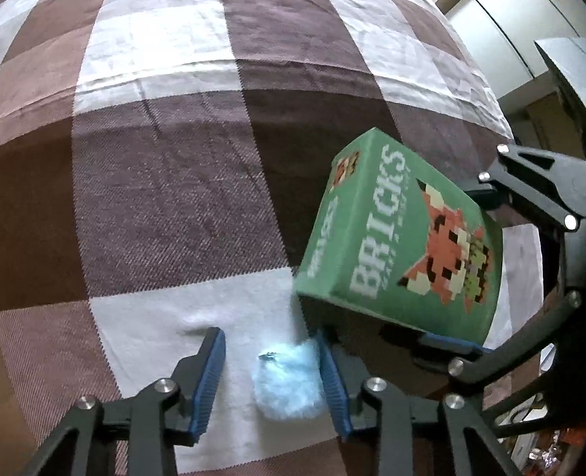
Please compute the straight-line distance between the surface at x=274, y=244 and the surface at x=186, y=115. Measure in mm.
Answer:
Roughly 86 millimeters.
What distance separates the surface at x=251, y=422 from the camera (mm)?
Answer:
118 millimeters from the camera.
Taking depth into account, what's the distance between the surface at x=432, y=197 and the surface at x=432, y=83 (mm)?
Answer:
~168 millimeters
